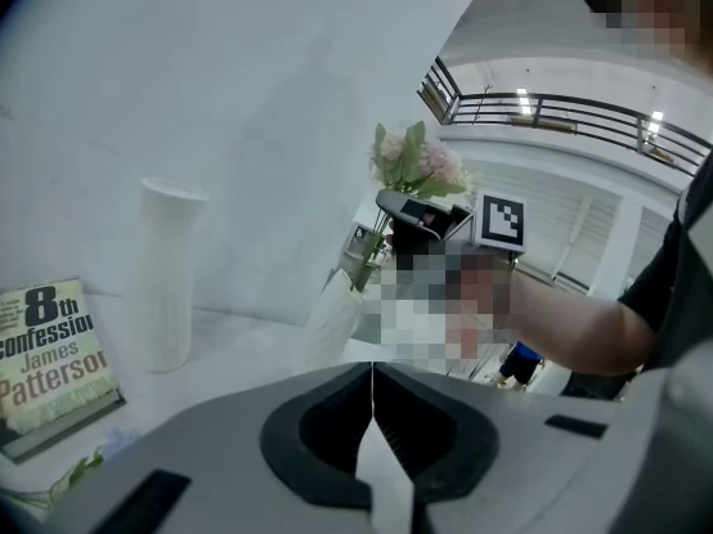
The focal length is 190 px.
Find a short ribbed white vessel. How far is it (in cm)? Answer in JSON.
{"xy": [321, 319], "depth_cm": 26.9}
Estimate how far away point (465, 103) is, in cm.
248.6
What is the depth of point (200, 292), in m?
0.307
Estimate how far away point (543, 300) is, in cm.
18.4
